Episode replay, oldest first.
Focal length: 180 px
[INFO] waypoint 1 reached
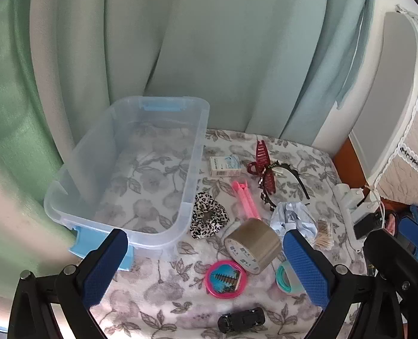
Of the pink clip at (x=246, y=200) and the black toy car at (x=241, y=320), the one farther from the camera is the pink clip.
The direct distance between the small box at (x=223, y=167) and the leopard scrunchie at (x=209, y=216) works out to 12.8 centimetres.
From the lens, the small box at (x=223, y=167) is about 41.8 centimetres away.
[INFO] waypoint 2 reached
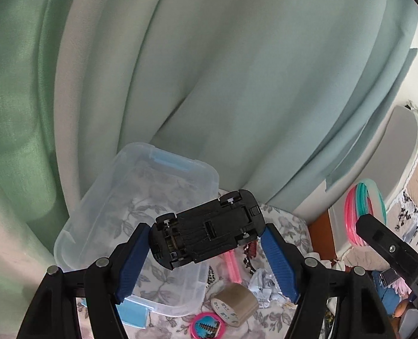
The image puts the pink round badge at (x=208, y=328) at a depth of 25.8 centimetres.
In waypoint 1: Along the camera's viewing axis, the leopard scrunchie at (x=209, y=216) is 33.6 centimetres out.
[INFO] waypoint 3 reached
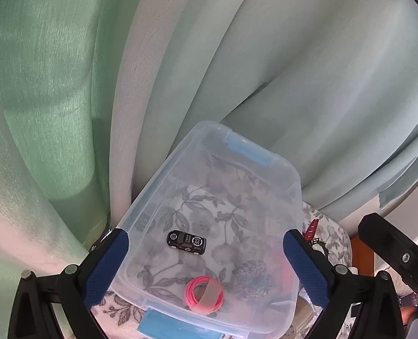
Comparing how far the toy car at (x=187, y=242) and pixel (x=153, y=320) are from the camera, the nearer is pixel (x=153, y=320).
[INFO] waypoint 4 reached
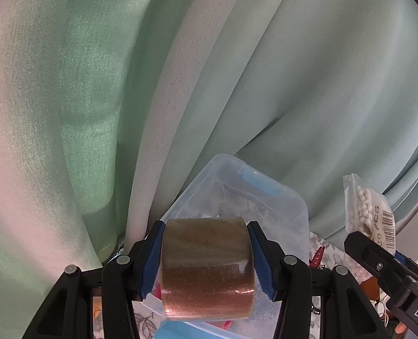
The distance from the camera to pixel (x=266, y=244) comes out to 9.4 centimetres.
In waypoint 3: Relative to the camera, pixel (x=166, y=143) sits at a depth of 32.6 centimetres.
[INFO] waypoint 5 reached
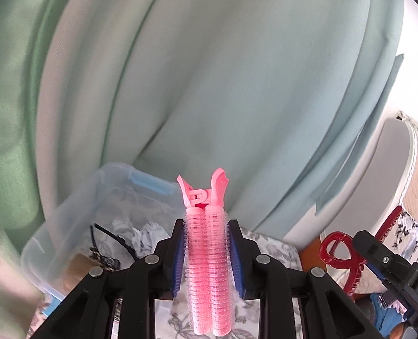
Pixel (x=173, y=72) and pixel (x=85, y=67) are 17.0 centimetres apart.
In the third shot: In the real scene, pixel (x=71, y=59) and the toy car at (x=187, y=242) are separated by 31.5 centimetres, point to point.
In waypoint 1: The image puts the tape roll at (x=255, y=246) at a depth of 24.0 centimetres.
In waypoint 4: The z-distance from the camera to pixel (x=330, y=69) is 25.9 centimetres.
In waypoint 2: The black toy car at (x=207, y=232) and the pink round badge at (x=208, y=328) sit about 31.8 centimetres from each other.
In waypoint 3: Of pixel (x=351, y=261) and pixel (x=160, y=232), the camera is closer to pixel (x=160, y=232).
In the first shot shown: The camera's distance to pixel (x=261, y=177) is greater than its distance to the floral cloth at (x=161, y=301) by 16.4 centimetres.
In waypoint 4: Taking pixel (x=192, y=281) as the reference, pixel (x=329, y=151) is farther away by 25.3 centimetres.
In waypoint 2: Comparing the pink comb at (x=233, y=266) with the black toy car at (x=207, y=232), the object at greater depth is the pink comb.
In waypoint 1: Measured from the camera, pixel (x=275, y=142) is 49.6 centimetres away.
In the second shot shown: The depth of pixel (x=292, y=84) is 29.6 centimetres.
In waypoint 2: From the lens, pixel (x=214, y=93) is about 33.5 centimetres away.
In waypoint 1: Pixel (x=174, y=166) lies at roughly 43.4 centimetres from the camera.
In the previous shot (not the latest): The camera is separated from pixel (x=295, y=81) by 30.9 centimetres.
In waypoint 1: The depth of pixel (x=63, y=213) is 17.8 centimetres.
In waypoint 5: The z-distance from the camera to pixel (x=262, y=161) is 41.7 centimetres.
